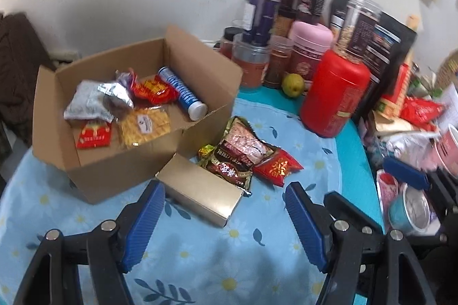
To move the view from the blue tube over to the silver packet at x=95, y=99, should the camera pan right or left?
left
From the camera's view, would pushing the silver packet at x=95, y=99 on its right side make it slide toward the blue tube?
no
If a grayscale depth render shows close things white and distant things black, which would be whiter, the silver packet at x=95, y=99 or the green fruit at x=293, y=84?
the silver packet
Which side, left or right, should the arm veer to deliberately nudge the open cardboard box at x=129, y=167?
left
